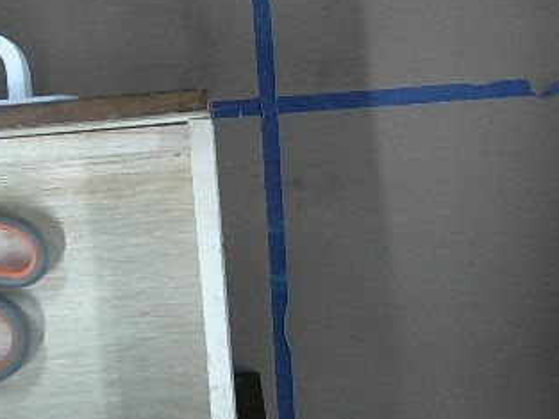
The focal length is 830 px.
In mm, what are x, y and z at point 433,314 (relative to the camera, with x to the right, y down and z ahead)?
(92, 63, 507)

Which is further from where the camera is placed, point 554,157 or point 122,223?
point 554,157

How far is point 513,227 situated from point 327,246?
0.362 feet

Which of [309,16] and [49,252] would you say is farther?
[309,16]

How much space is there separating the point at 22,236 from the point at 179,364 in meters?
0.093

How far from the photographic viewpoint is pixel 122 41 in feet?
1.555

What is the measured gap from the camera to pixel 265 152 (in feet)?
1.601

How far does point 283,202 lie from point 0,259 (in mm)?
179

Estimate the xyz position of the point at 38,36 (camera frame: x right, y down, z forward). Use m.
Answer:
(-0.140, -0.101, 0.471)

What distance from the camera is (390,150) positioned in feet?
1.613

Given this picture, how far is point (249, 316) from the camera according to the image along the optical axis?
50.2 centimetres

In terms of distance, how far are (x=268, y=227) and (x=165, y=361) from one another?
0.137 metres

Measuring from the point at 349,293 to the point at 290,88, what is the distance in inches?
5.02

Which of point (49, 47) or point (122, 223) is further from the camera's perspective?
point (49, 47)

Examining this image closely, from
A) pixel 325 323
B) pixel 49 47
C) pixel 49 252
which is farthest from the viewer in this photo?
pixel 325 323

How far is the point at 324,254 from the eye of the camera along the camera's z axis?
1.636 feet

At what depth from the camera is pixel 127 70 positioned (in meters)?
0.477

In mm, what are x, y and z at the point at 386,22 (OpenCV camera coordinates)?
(62, -108, 480)

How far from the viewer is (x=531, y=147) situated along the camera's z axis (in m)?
0.496

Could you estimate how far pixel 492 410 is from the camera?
20.40 inches

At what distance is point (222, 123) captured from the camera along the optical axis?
1.589 feet

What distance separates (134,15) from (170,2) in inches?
0.86

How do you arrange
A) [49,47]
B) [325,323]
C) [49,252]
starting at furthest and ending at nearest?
[325,323] → [49,47] → [49,252]
